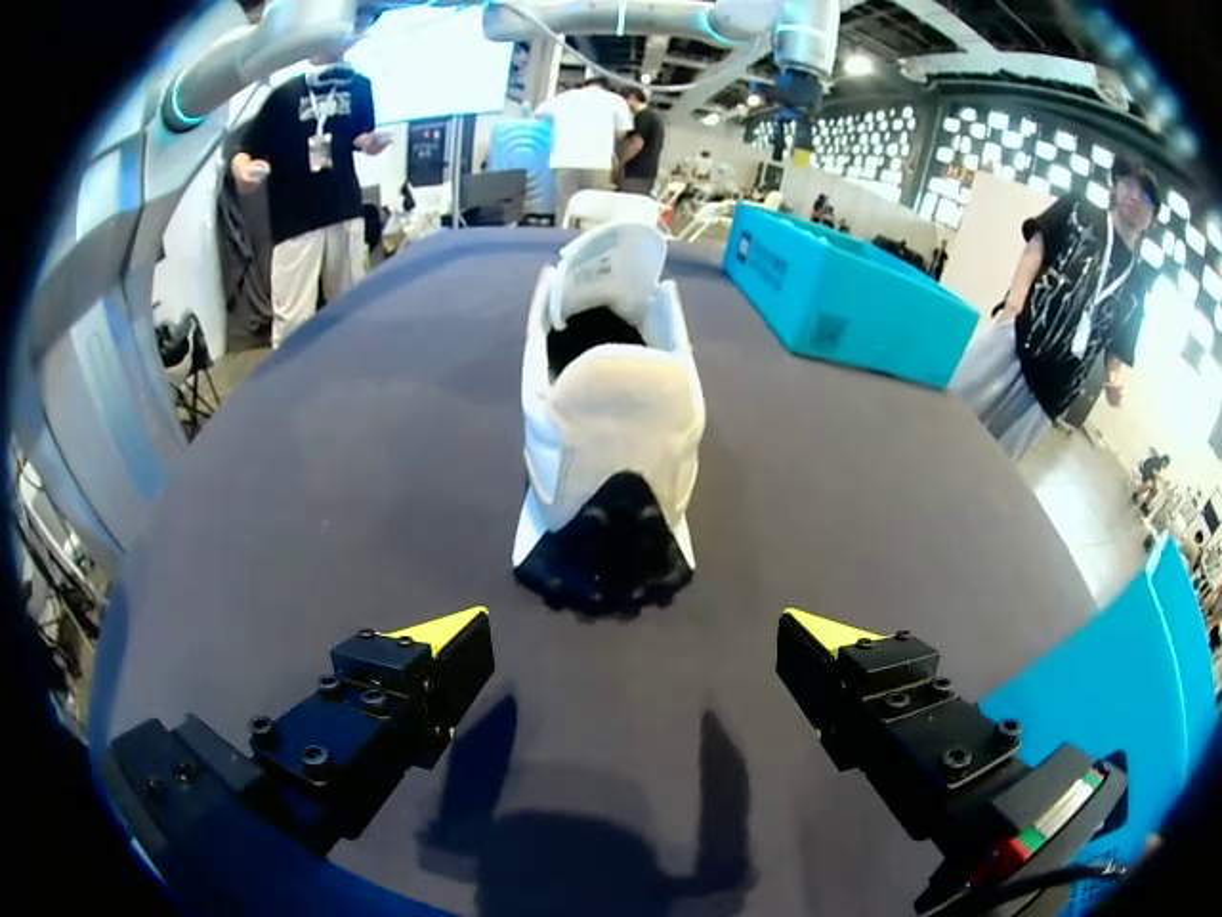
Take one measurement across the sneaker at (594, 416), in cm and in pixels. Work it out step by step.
Physical span ≈ 7.0 cm
Endpoints: (524, 413), (705, 423)
Span in the image = √((705 - 524)² + (423 - 413)²) = 181 px
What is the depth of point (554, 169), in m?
2.47
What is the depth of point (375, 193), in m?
2.33
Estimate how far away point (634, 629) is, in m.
0.18
